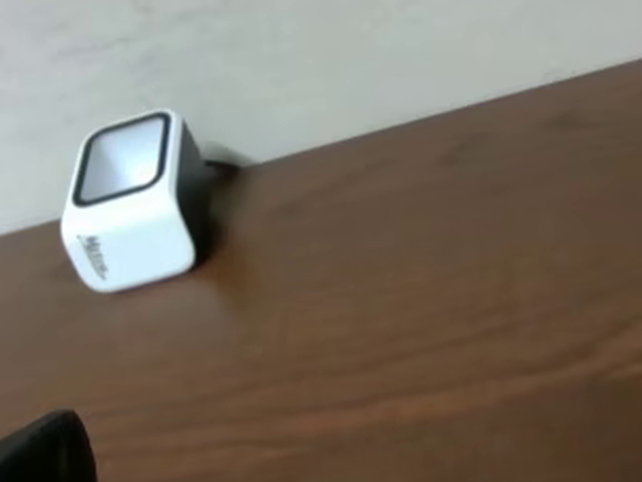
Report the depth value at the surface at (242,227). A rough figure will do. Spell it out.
Five hundred forty-six millimetres.

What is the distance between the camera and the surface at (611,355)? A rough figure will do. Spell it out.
Three hundred five millimetres.

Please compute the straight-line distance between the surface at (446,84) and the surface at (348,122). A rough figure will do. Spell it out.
Ninety-three millimetres.

